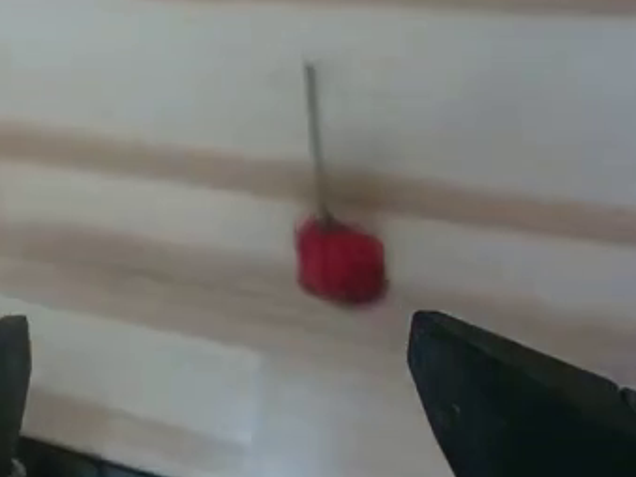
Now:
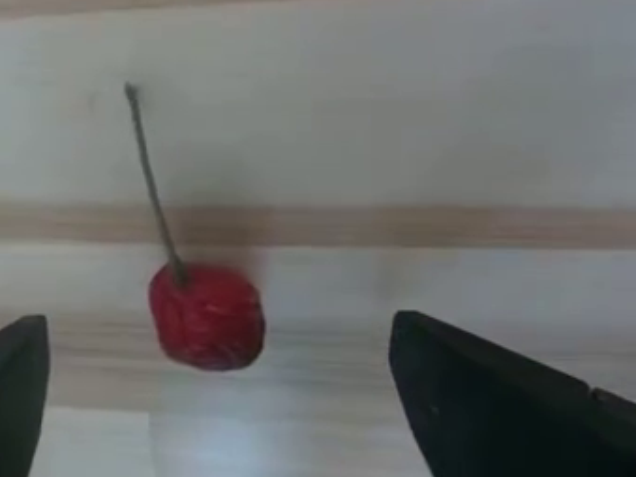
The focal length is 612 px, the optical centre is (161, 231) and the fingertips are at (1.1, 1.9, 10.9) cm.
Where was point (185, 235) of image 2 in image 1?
[332, 195]
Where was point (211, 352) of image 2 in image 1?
[342, 288]
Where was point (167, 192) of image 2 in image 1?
[331, 154]
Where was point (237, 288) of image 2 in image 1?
[371, 242]
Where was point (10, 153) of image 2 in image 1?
[199, 109]
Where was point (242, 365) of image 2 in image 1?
[365, 302]
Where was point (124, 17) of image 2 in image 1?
[318, 10]
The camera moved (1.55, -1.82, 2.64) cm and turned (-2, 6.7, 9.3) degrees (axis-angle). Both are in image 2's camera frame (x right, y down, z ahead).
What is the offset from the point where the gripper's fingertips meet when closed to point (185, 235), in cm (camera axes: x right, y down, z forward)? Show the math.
In image 1: (332, 195)
Lens distortion: small
Corrected for the turn = (332, 195) rotated by (2, -6.7, -9.3) degrees = (248, 154)
Parallax in y = 154 - 235 = -81 px
Pixels from centre = 154 - 231 = -77 px
Depth = (focal length * move down - pixels from centre * move ahead) / parallax = (612 * (-1.82) - (-77) * 2.64) / (-81) = (-1113.84 - (-203.28)) / (-81) = -910.56 / (-81) = 11.2 cm
Right of the camera = (x - centre x) * depth / focal length = (185 - 161) * 11.2 / 612 = 0.4 cm
Down from the camera = (y - centre y) * depth / focal length = (235 - 231) * 11.2 / 612 = 0.1 cm
Offset = (right, down, depth) - fingertips = (0.4, 0.1, 11.2) - (1.1, 1.9, 10.9) = (-0.7, -1.8, 0.3) cm
Between the fingers? maybe
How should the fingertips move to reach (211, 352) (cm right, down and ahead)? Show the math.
In image 1: (342, 288)
Lens distortion: small
Corrected for the turn = (342, 288) rotated by (2, -6.7, -9.3) degrees = (271, 242)
Parallax in y = 242 - 352 = -110 px
Pixels from centre = 242 - 231 = 11 px
Depth = (focal length * move down - pixels from centre * move ahead) / parallax = (612 * (-1.82) - 11 * 2.64) / (-110) = (-1113.84 - 29.04) / (-110) = -1142.88 / (-110) = 10.4 cm
Right of the camera = (x - centre x) * depth / focal length = (211 - 161) * 10.4 / 612 = 0.8 cm
Down from the camera = (y - centre y) * depth / focal length = (352 - 231) * 10.4 / 612 = 2.1 cm
Offset = (right, down, depth) - fingertips = (0.8, 2.1, 10.4) - (1.1, 1.9, 10.9) = (-0.3, 0.2, -0.5) cm
Between the fingers? yes
